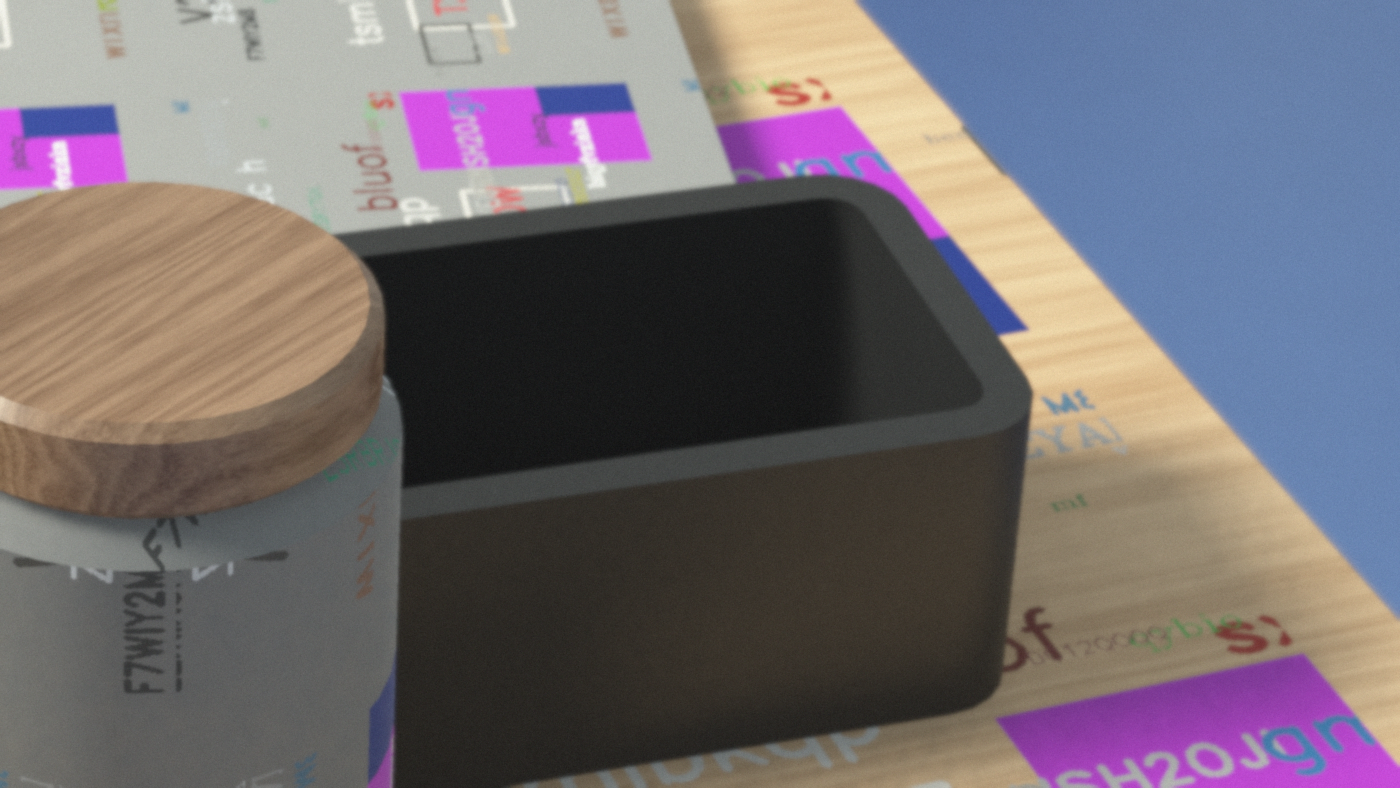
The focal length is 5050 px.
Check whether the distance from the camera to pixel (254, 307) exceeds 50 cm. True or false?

true

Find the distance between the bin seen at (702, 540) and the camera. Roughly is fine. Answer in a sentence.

The depth is 79 cm.

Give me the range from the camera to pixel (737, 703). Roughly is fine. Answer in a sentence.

Pixel (737, 703) sits about 81 cm away.

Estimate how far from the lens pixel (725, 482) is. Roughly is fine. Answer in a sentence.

It's roughly 78 cm from the lens.

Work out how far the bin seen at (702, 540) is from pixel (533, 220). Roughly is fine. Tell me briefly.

Close to 8 cm.

